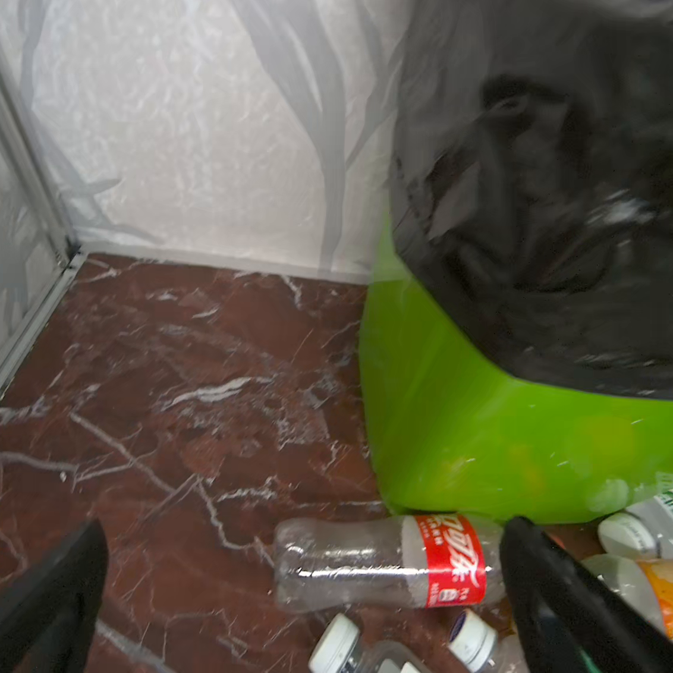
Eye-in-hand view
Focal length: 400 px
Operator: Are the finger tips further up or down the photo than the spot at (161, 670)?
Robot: up
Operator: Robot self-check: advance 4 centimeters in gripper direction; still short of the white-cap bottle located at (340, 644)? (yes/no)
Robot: yes
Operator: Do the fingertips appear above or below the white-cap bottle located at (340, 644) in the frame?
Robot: above
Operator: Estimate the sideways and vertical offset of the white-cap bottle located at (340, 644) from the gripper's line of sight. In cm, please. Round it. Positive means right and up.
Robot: 3, -24
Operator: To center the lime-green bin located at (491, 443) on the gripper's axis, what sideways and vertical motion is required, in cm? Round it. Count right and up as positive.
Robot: 12, -10
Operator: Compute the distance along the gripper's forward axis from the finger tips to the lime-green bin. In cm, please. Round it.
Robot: 13
